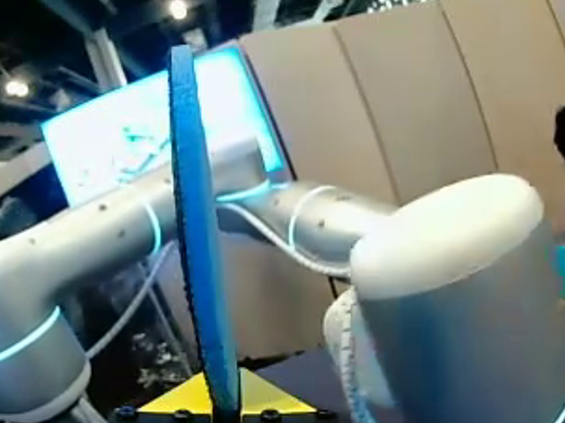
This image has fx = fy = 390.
* **measured depth of the surface at (x=368, y=69):** 224 cm
* **viewer distance to the surface at (x=515, y=278):** 13 cm
* **less depth (the surface at (x=414, y=235) vs the surface at (x=122, y=28)):** the surface at (x=414, y=235)
* **the surface at (x=511, y=112) depth (from camera):** 229 cm
* **distance the surface at (x=368, y=69) to the surface at (x=122, y=28):** 442 cm
* **direct distance the surface at (x=101, y=403)–the surface at (x=213, y=10):** 590 cm
